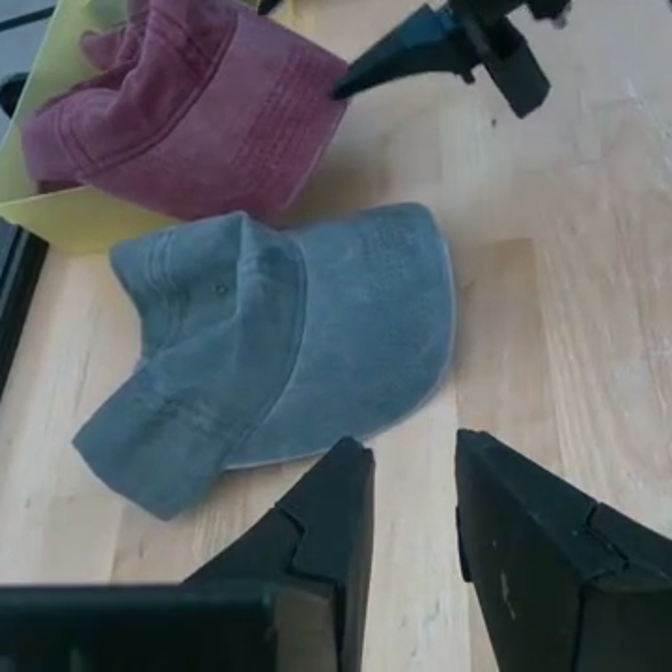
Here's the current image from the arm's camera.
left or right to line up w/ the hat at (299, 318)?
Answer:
left
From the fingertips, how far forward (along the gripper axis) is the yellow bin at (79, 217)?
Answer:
30.2 centimeters
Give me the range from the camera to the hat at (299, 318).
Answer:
29.5 centimeters
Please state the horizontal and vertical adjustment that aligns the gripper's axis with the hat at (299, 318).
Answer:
left: 3.6 centimeters, down: 3.4 centimeters
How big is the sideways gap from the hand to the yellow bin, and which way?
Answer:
left: 19.0 centimeters
